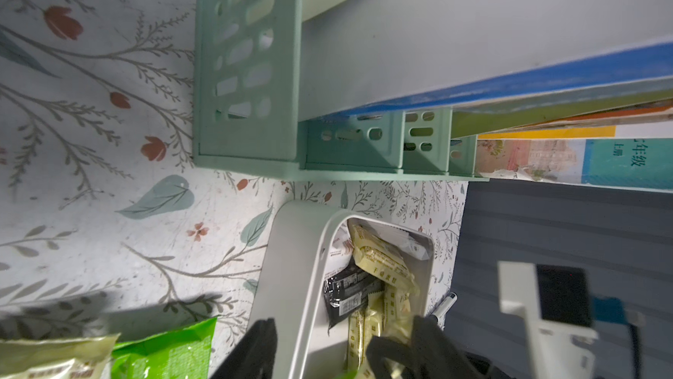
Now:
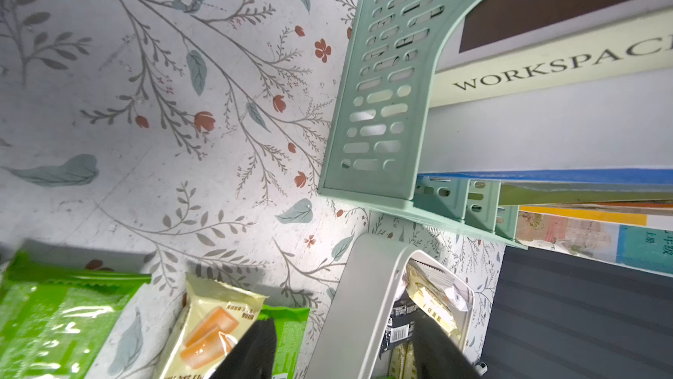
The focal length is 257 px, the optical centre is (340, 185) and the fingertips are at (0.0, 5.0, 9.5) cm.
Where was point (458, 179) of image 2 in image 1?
[390, 112]
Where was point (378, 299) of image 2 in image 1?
[303, 287]
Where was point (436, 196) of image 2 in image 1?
[367, 141]
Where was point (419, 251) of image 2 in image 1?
[353, 216]
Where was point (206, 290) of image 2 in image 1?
out of view
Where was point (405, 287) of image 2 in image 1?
[351, 254]
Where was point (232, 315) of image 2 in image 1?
out of view
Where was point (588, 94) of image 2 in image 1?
out of view
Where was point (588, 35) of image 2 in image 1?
out of view
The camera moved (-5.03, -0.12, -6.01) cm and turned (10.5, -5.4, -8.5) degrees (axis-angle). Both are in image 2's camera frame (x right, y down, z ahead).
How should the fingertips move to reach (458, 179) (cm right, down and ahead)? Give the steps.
Match in image 1: (390, 112)
Lens distortion: small
With the camera's turn undone = (390, 112) rotated by (-10.5, 5.4, 8.5) degrees = (420, 169)
Parallax in x = 420 − 458 = -38 px
Pixels from centre = 420 − 340 = 80 px
Depth = (focal length × move right − pixels from centre × move ahead) / parallax = (257 × (-5.03) − 80 × (-6.01)) / (-38) = (-1292.71 − (-480.8)) / (-38) = -811.91 / (-38) = 21.4 cm
Right of the camera = (x − centre x) × depth / focal length = (458 − 340) × 21.4 / 257 = 9.8 cm
Down from the camera = (y − centre y) × depth / focal length = (179 − 185) × 21.4 / 257 = -0.5 cm
From the fingertips = (right, down, depth) − fingertips = (9.8, -0.5, 21.4) − (0.0, 5.0, 9.5) = (9.8, -5.5, 11.9) cm
Between the fingers? no
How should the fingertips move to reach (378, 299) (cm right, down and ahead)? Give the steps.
Match in image 1: (303, 287)
Lens distortion: small
With the camera's turn undone = (303, 287) rotated by (-10.5, 5.4, 8.5) degrees = (306, 339)
Parallax in x = 306 − 378 = -72 px
Pixels from centre = 306 − 340 = -34 px
Depth = (focal length × move right − pixels from centre × move ahead) / parallax = (257 × (-5.03) − (-34) × (-6.01)) / (-72) = (-1292.71 − 204.34) / (-72) = -1497.05 / (-72) = 20.8 cm
Right of the camera ≈ 3.1 cm
Down from the camera ≈ 8.6 cm
From the fingertips = (right, down, depth) − fingertips = (3.1, 8.6, 20.8) − (0.0, 5.0, 9.5) = (3.1, 3.6, 11.3) cm
Between the fingers? no
